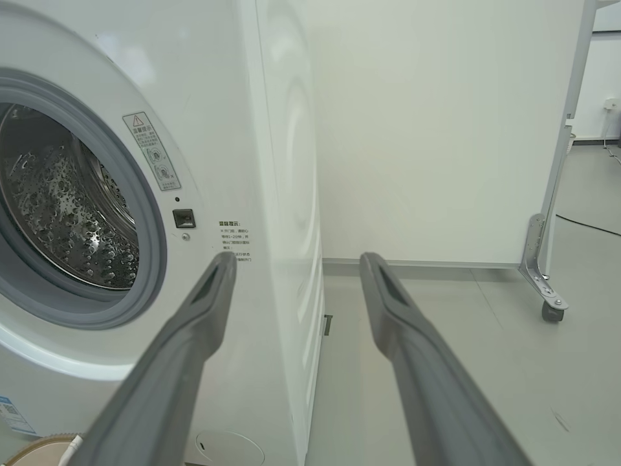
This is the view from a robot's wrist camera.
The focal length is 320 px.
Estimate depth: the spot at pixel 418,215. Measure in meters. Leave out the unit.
0.920

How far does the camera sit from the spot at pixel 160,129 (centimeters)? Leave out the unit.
28.3

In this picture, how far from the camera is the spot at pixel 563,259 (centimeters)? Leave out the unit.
110.2

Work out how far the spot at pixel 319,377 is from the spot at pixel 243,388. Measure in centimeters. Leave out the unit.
33.3

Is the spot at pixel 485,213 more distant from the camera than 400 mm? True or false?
true

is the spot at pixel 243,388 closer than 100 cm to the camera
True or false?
true

